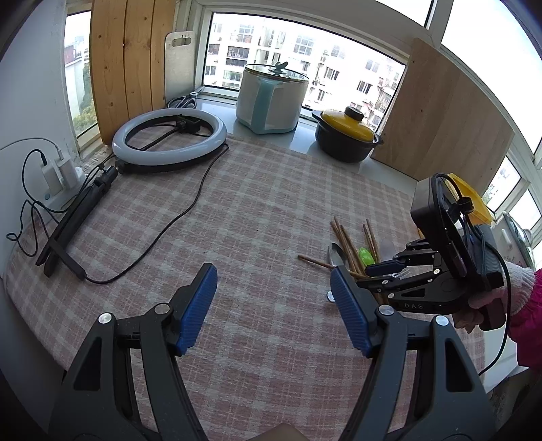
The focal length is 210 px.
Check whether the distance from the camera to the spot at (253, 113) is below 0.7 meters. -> yes
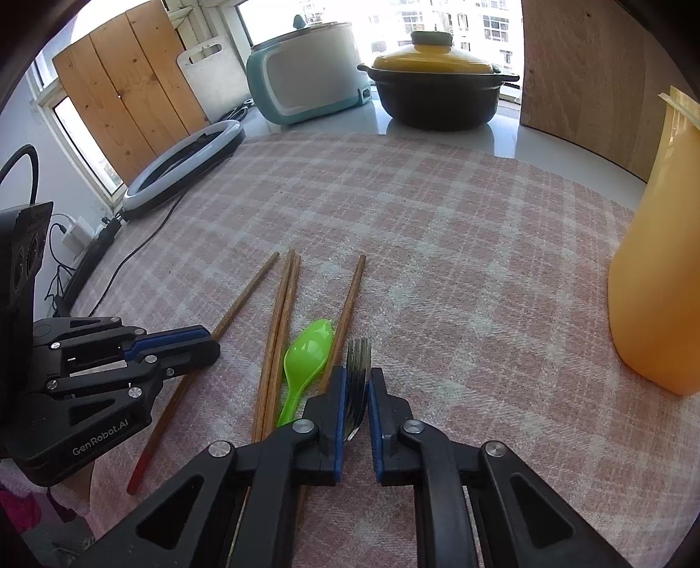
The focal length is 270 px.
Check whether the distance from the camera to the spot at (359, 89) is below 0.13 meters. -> no
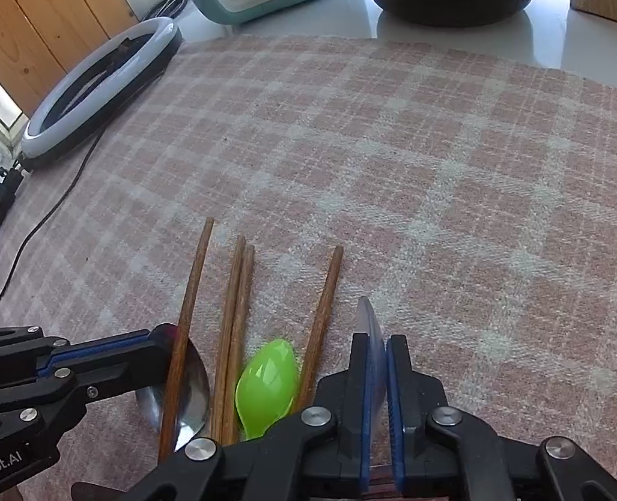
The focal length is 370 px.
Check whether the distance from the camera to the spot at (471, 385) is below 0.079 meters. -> no
